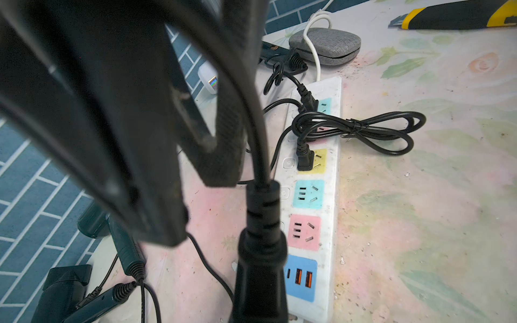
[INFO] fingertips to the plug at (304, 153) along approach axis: 5 in.
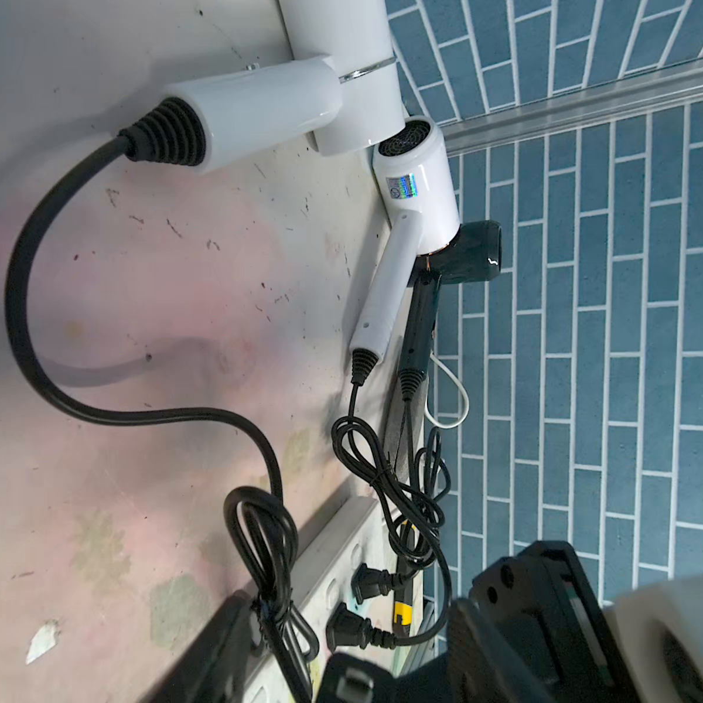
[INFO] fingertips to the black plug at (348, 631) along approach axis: 4 in.
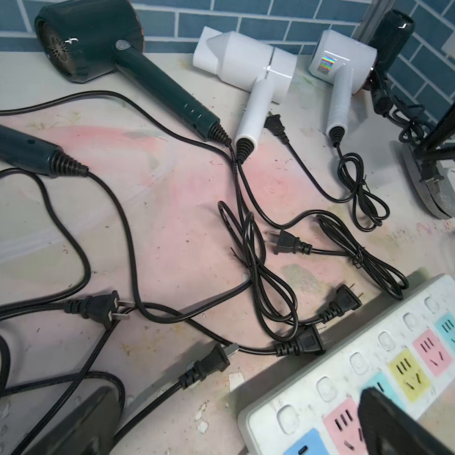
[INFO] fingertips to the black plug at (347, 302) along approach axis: 6 in.
